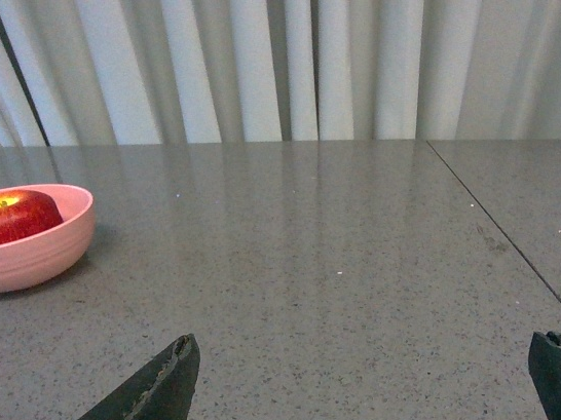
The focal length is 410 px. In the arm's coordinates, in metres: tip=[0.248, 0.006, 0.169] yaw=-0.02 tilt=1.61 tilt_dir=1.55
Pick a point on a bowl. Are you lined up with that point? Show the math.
Bowl: pixel (36, 252)
Going straight down, the gripper lands: below the image
Error right in the image ≈ -0.228 m
Error up in the image ≈ 0.194 m
Image right, in the arm's axes = (cos(yaw), sin(yaw)) = (cos(-0.02), sin(-0.02)) = (1.000, -0.020)
Image up, in the arm's axes = (-sin(yaw), cos(yaw)) = (0.020, 1.000)
Move = error right × image right + error up × image up = -0.228 × (1.000, -0.020) + 0.194 × (0.020, 1.000) = (-0.224, 0.199) m
New position = tip + move = (0.248, 0.006) + (-0.224, 0.199) = (0.024, 0.205) m
Length of the move = √((-0.224)² + 0.199²) = 0.300 m
Lined up (within 0.02 m)? 0.300 ≥ 0.02, so no
